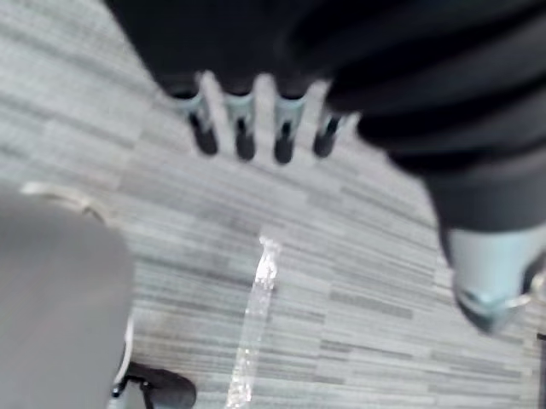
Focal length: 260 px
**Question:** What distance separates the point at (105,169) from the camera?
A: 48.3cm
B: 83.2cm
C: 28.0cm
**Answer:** A

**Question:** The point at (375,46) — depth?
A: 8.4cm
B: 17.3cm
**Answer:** A

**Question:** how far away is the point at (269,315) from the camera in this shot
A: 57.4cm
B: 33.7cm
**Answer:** A

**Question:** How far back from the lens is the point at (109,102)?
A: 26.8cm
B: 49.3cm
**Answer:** B

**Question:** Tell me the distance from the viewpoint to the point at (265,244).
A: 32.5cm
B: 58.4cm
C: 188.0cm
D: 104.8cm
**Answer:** B

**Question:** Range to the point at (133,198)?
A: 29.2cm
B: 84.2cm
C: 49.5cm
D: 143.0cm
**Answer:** C

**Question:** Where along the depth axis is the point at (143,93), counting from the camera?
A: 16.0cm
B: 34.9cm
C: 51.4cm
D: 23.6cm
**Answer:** C

